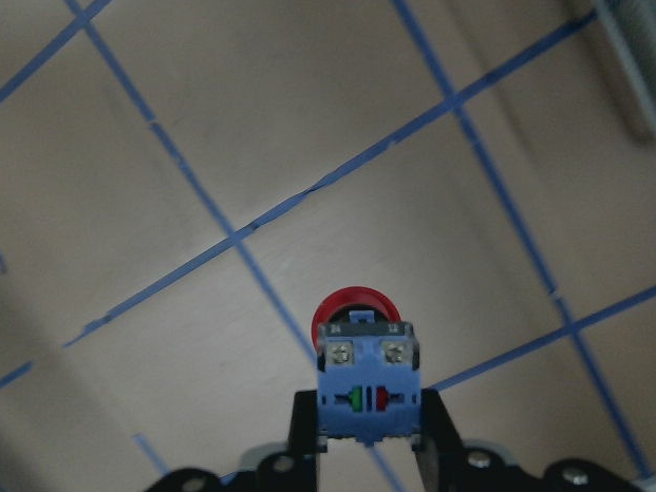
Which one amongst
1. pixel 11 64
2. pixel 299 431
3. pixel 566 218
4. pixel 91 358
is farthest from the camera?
pixel 91 358

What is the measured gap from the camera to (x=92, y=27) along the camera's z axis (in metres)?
0.444

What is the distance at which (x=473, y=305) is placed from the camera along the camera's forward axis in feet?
1.549

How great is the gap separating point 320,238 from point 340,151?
8.5 cm

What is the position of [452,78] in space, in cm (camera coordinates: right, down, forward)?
(10.4, -14.0, 41.1)

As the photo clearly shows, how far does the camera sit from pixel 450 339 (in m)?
0.487

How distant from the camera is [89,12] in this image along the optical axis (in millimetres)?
441

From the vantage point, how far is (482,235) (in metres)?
0.449

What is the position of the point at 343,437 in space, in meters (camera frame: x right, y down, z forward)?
(0.005, 0.056, 0.144)

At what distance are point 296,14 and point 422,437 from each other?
374 mm

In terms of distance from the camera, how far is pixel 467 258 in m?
0.458

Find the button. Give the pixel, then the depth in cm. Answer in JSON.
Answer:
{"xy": [355, 310], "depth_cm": 19.9}

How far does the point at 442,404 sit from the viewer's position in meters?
0.144

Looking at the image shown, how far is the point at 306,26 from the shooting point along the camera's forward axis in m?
0.416

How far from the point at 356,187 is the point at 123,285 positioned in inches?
10.75

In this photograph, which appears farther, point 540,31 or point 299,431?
point 540,31

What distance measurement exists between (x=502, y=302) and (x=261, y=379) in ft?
0.868

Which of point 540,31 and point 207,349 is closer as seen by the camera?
point 540,31
